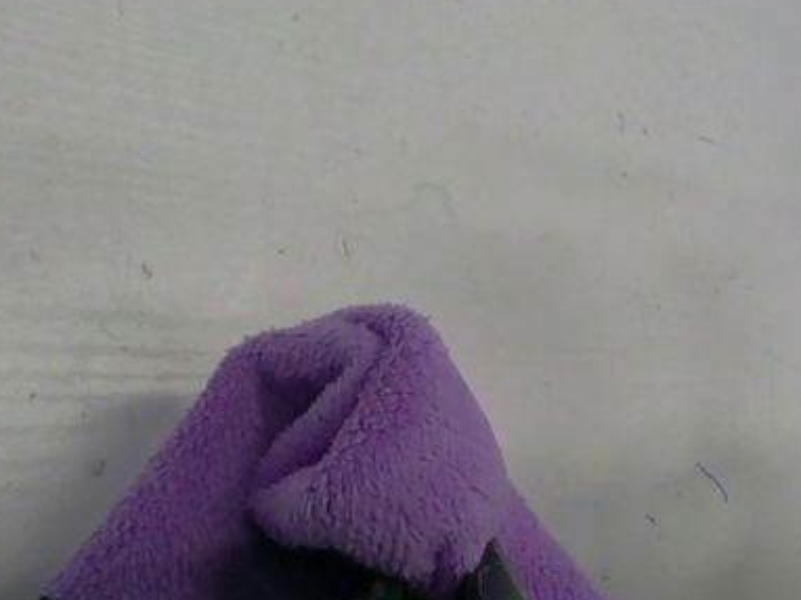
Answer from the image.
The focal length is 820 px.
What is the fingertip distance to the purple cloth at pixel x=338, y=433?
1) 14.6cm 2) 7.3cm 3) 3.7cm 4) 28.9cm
3)
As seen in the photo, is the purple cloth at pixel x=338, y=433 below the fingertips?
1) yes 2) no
2)
